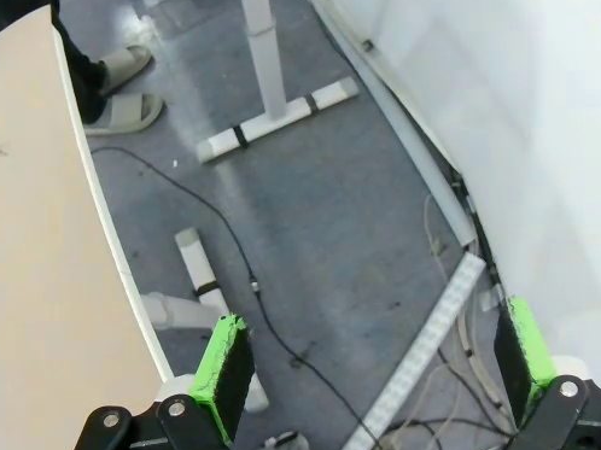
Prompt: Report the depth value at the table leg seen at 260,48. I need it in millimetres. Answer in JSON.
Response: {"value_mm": 956}

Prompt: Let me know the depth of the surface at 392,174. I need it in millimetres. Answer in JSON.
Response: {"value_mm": 1399}

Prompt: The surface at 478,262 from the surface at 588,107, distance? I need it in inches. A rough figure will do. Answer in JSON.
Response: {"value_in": 31}

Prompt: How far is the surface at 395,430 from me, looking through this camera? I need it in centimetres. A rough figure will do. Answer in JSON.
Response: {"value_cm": 122}

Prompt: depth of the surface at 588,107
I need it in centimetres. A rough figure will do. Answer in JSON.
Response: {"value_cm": 60}

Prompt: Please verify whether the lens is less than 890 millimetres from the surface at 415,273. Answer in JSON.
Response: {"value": false}

